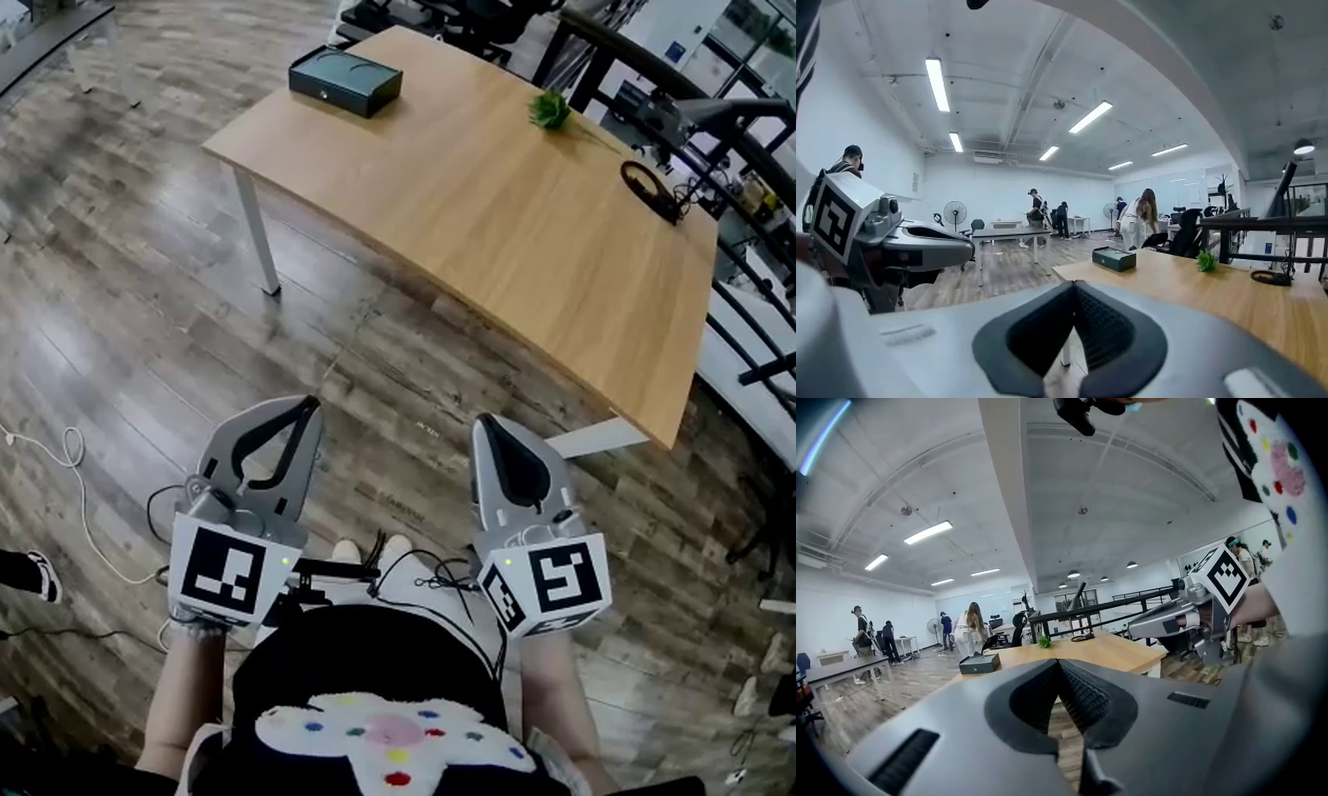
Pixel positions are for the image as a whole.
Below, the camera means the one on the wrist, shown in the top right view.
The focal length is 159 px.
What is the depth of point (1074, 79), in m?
2.754
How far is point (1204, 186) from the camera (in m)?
4.427
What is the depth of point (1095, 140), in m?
5.657
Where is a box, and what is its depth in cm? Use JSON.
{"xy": [1114, 260], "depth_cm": 85.2}
